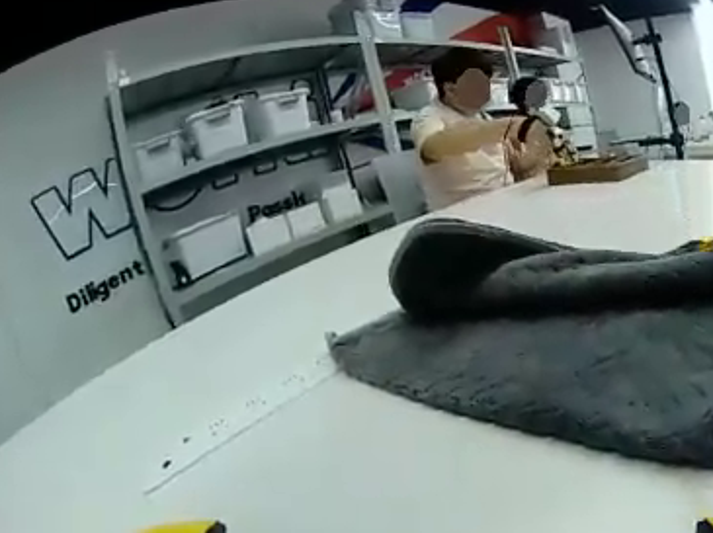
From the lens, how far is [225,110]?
1.917 metres

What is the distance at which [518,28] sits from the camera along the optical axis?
14.387 ft

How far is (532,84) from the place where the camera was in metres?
1.851

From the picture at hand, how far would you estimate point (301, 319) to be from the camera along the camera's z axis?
0.576 meters

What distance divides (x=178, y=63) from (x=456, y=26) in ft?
10.392

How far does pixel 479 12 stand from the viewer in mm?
4040

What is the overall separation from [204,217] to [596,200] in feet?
7.459

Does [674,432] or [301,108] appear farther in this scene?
[301,108]

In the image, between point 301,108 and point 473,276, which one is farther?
point 301,108

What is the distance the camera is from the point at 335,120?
2.627m

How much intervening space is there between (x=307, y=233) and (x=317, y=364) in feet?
6.818

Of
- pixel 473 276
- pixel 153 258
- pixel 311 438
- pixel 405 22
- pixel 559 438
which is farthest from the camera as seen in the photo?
pixel 405 22

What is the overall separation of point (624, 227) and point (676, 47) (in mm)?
6034

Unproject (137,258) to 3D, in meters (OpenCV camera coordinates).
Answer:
(-1.341, -0.108, 2.273)

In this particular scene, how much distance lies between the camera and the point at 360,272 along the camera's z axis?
738 mm

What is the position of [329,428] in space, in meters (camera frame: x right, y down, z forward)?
(-0.023, 0.114, 0.282)

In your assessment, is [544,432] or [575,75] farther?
[575,75]

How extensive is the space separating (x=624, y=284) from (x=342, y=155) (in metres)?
2.892

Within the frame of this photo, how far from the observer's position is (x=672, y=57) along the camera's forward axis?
4039 mm

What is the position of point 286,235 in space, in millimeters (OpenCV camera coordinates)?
(-398, -182, 2311)

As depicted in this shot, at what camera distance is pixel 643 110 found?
14.701 ft

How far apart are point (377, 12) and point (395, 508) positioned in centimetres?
299.6

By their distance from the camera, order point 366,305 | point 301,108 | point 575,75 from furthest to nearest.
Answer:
1. point 575,75
2. point 301,108
3. point 366,305
